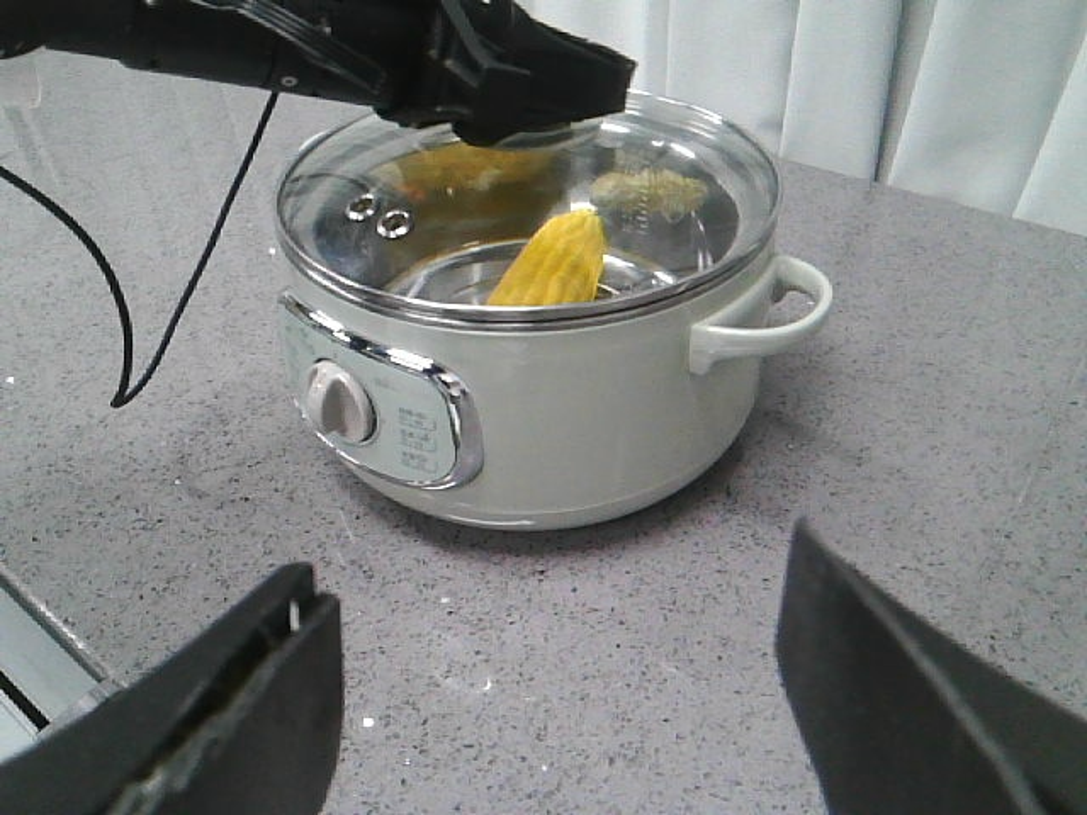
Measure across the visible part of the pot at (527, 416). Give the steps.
Actual size ≈ 24.1 cm
Edges: (283, 337), (829, 291)
Apparent size = √((829 - 283)² + (337 - 291)²) = 548 px
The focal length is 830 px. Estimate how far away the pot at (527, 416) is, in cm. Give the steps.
Depth = focal length · actual size / apparent size = 830 · 24.1 / 548 = 36.5 cm
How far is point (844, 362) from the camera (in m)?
0.516
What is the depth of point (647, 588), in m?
0.387
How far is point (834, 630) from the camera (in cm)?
9.6
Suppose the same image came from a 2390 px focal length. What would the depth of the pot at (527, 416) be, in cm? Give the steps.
Depth = focal length · actual size / apparent size = 2390 · 24.1 / 548 = 105.1 cm
